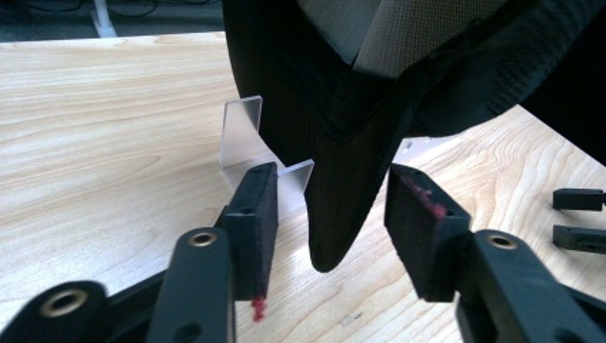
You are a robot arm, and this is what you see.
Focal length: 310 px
I'd like the distance from the camera to the peak at pixel x=343, y=207.
1. 129 millimeters
2. 501 millimeters
3. 65 millimeters
4. 254 millimeters
1
depth from camera for point x=287, y=177
1. 127 millimeters
2. 87 millimeters
3. 187 millimeters
3
Estimate the distance that separates point x=402, y=315 and the peak at pixel x=343, y=207.
1. 63 millimeters
2. 577 millimeters
3. 131 millimeters
4. 275 millimeters
3
How far apart, point to point, are point x=183, y=206 and point x=287, y=177?
1. 87 millimeters
2. 131 millimeters
3. 197 millimeters
4. 296 millimeters
1
In this image, which is closer: point x=435, y=273 or point x=402, y=315?
1. point x=402, y=315
2. point x=435, y=273
2
Please compare point x=369, y=223 and point x=106, y=43 and say which is nearer to the camera.
1. point x=369, y=223
2. point x=106, y=43
1
